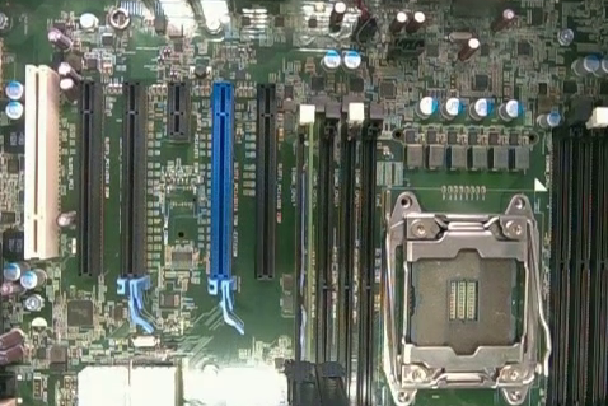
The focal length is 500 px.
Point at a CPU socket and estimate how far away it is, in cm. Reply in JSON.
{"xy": [466, 323], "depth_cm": 24.2}
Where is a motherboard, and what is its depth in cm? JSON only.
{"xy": [239, 190], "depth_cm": 23.9}
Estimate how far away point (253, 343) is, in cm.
24.1
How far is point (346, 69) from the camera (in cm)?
23.7
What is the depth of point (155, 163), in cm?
23.8
